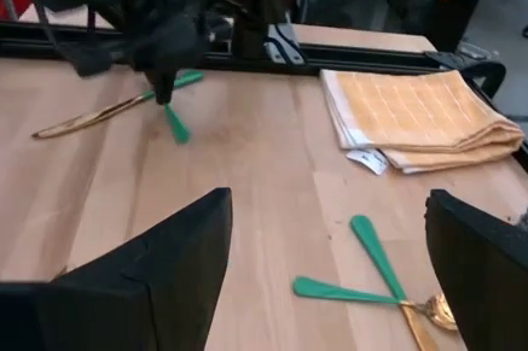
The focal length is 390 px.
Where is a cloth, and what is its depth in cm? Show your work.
Pixel: (419, 117)
Edge pixels: (332, 121), (514, 123)
Apparent span = sqrt((514 - 332)^2 + (123 - 121)^2) = 182 px
Real span ≈ 24.6 cm
Depth = focal length * real span / apparent span = 390 * 24.6 / 182 = 52.7 cm
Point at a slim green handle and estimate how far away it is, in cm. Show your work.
Pixel: (360, 223)
Edge pixels: (356, 216), (406, 297)
Apparent span = sqrt((406 - 356)^2 + (297 - 216)^2) = 95 px
Real span ≈ 9.2 cm
Depth = focal length * real span / apparent span = 390 * 9.2 / 95 = 37.8 cm
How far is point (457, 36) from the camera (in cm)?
235.7
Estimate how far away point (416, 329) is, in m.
0.33
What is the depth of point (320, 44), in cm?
65.8
